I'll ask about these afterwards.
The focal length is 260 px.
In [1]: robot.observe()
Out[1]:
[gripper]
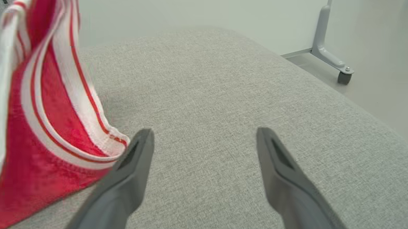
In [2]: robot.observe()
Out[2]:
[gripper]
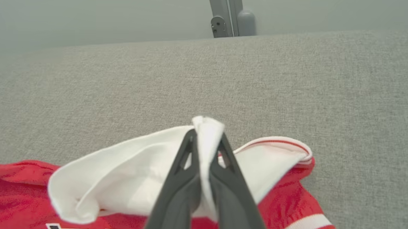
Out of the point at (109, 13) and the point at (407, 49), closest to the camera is the point at (407, 49).
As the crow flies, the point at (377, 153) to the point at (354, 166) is 2.1 cm.
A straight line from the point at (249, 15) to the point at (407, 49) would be 38.9 cm long.
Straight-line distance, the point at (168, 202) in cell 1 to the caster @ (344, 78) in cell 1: 100.3 cm.
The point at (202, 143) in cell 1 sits 24.5 cm from the camera.
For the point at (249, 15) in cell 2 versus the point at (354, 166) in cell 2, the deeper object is the point at (249, 15) in cell 2.
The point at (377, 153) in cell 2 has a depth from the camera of 19.5 cm.
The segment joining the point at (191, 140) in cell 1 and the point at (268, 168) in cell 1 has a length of 16.3 cm.
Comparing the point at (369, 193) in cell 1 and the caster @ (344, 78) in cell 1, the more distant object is the caster @ (344, 78) in cell 1.
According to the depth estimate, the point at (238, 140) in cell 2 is 22.3 cm from the camera.
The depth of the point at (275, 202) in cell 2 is 16.4 cm.
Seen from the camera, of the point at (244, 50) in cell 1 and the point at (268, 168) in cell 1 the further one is the point at (244, 50) in cell 1.
